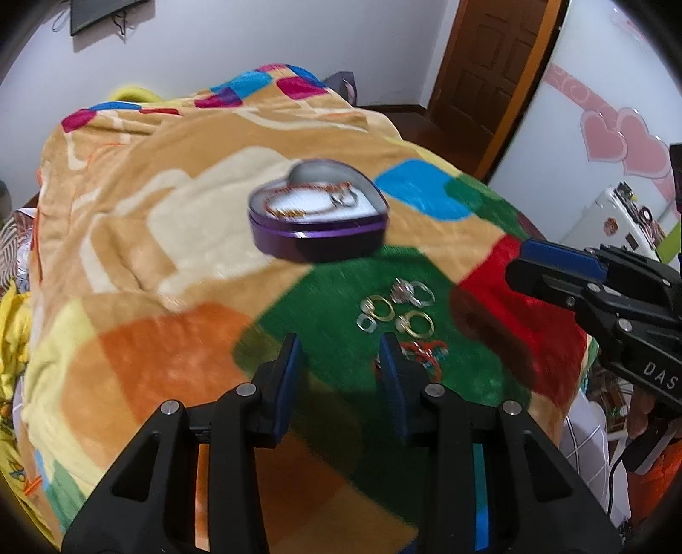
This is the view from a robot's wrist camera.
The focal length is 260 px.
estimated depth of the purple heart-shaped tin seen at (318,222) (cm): 16.2
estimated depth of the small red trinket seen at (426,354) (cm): 14.8
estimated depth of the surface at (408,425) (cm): 6.7
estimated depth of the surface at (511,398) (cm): 13.3
